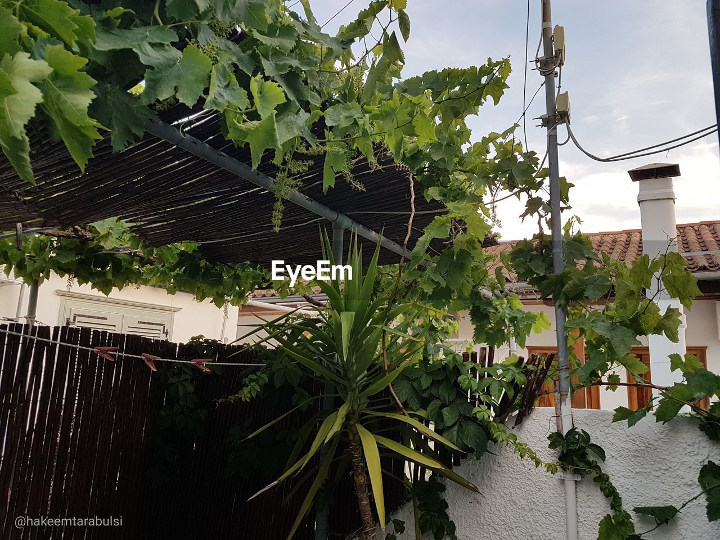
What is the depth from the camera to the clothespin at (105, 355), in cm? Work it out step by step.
Edges: (92, 350), (114, 357)
Physical size across the view ≈ 9.1 cm
Size in the image = √((114 − 92)² + (357 − 350)²) = 23 px
Focal length ≈ 540 px
Distance from the camera = focal length × physical size ÷ size in the image = 540 × 9.1 ÷ 23 = 213.7 cm
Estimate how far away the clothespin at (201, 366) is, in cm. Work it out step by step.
Edges: (191, 360), (211, 361)
Physical size across the view ≈ 8.7 cm
Size in the image = √((211 − 191)² + (361 − 360)²) = 20 px
Distance from the camera = focal length × physical size ÷ size in the image = 540 × 8.7 ÷ 20 = 234.9 cm
